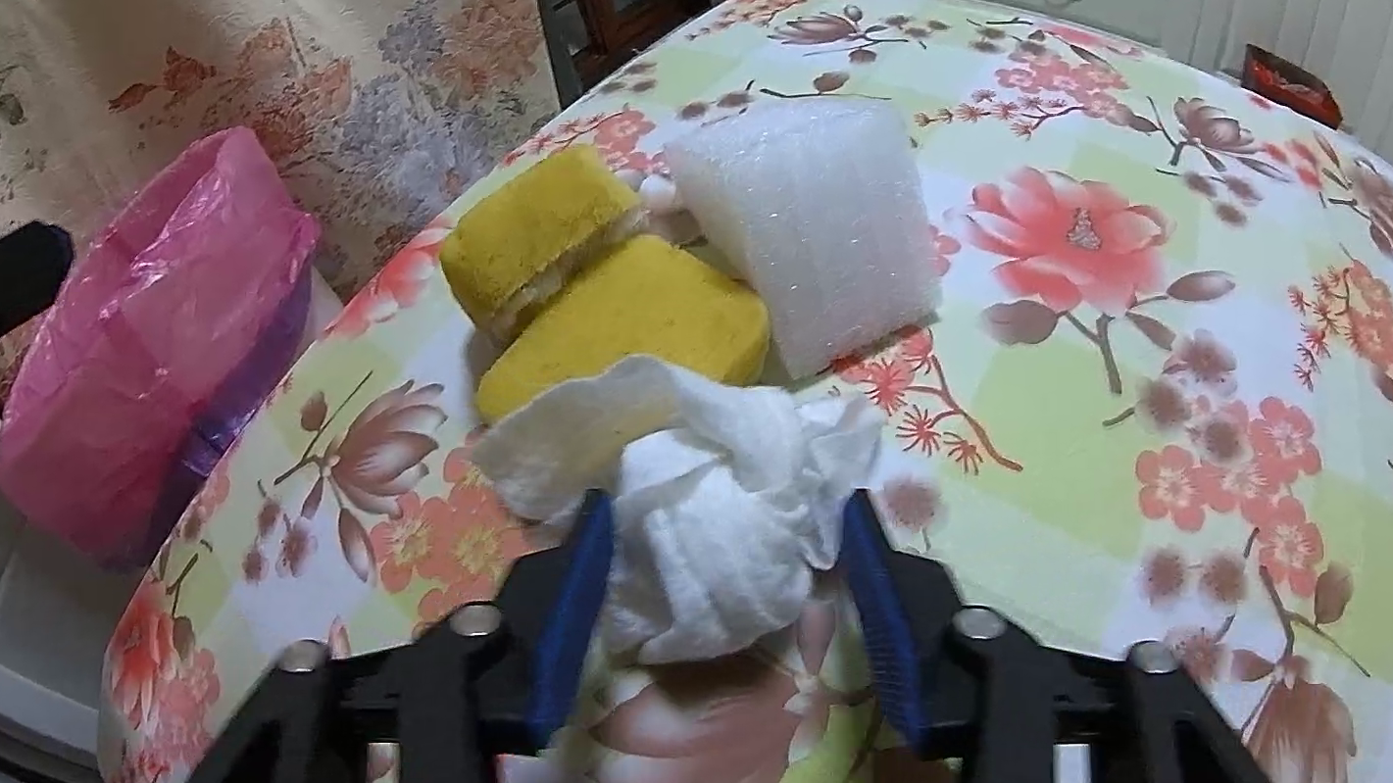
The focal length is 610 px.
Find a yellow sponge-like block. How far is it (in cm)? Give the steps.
Location: (650, 298)
Opposite edges: (521, 335), (760, 300)
Size in the image = sqrt((760 - 521)^2 + (335 - 300)^2) = 242 px
Actual size ≈ 6.0 cm
Depth = focal length * actual size / size in the image = 610 * 6.0 / 242 = 15.1 cm
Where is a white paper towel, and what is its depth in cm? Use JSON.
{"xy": [725, 483], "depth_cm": 10.4}
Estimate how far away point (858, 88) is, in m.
0.251
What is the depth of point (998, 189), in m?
0.197
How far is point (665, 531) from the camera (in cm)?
10.0
